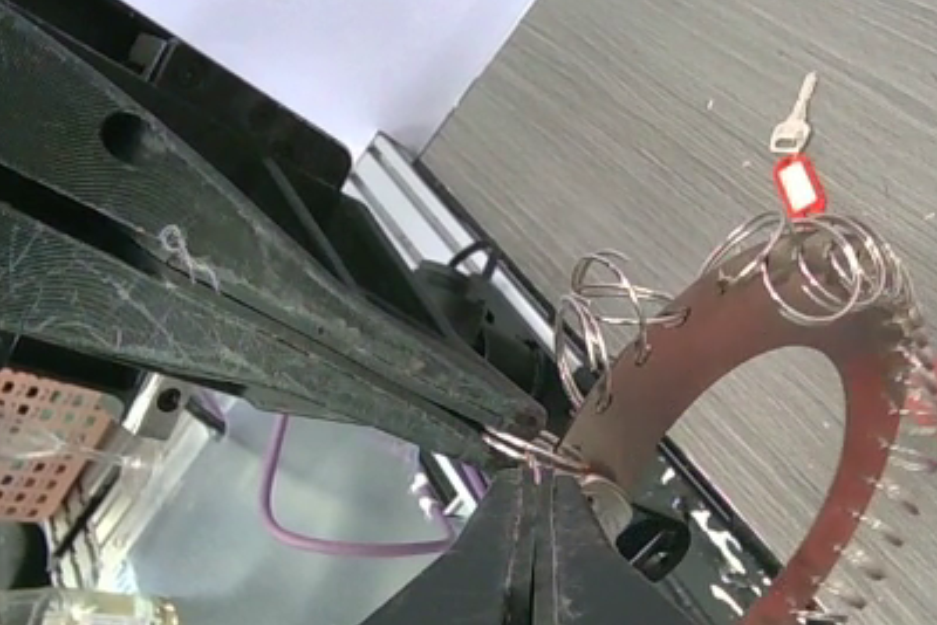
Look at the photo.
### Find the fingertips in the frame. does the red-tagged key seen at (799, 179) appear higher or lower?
Higher.

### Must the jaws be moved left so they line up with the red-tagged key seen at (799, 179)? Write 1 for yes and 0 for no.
0

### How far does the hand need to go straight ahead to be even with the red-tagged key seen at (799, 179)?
Approximately 13.8in.

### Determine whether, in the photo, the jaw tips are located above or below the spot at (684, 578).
Above.

